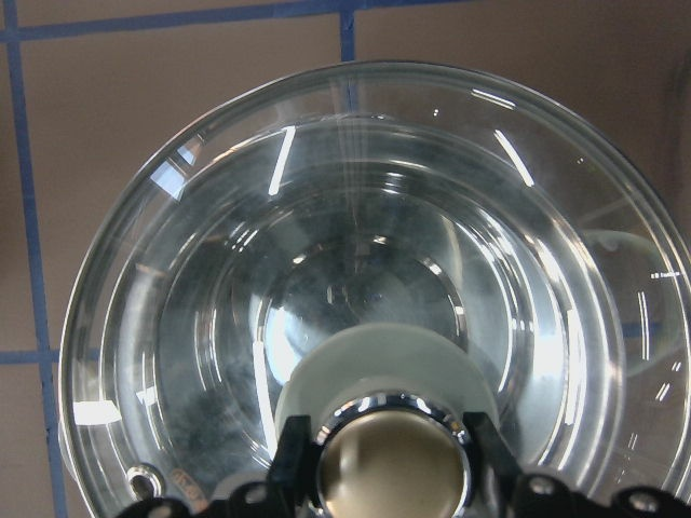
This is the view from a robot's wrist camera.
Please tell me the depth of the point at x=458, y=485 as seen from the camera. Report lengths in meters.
0.14 m
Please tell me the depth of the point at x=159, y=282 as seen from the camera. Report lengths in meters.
0.23 m
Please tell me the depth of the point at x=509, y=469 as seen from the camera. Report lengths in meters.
0.12 m
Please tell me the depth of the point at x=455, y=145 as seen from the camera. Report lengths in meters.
0.23 m
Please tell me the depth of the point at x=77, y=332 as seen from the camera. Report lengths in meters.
0.21 m
